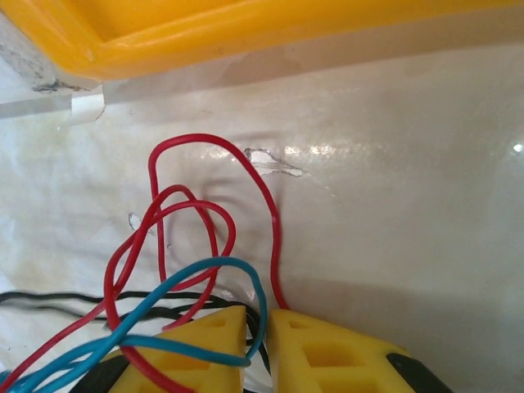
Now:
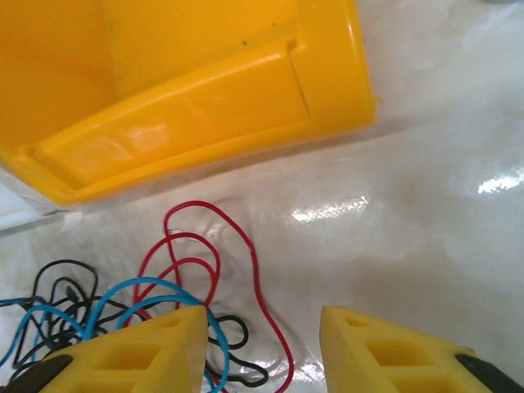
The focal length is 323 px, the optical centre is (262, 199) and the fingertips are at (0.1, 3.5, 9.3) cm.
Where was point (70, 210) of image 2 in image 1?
[82, 86]
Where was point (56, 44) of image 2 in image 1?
out of view
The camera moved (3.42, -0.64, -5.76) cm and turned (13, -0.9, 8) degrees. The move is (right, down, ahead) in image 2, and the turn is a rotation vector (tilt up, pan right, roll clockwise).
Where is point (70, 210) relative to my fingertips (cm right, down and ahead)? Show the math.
In image 1: (82, 86)
Lens distortion: small
Corrected for the turn = (82, 86) rotated by (-13, 0.9, -8) degrees = (88, 188)
Parallax in y = 188 - 210 = -22 px
Pixels from centre = 188 - 199 = -11 px
Depth = (focal length * move down - pixels from centre * move ahead) / parallax = (323 * (-0.64) - (-11) * (-5.76)) / (-22) = (-206.72 - 63.36) / (-22) = -270.08 / (-22) = 12.3 cm
Right of the camera = (x - centre x) * depth / focal length = (70 - 262) * 12.3 / 323 = -7.3 cm
Down from the camera = (y - centre y) * depth / focal length = (210 - 199) * 12.3 / 323 = 0.4 cm
From the fingertips = (right, down, depth) - fingertips = (-7.3, 0.4, 12.3) - (0.1, 3.5, 9.3) = (-7.4, -3.1, 3.0) cm
Would the fingertips close on that exact spot? no
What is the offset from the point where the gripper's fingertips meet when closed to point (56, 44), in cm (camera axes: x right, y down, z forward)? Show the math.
In image 1: out of view, so can't triangulate
Depth by eye ≈ 12.7 cm
Right of the camera = (x - centre x) * depth / focal length = (56 - 262) * 12.7 / 323 = -8.1 cm
Down from the camera = (y - centre y) * depth / focal length = (44 - 199) * 12.7 / 323 = -6.1 cm
From the fingertips = (right, down, depth) - fingertips = (-8.1, -6.1, 12.7) - (0.1, 3.5, 9.3) = (-8.2, -9.6, 3.4) cm
Would the fingertips close on that exact spot? no
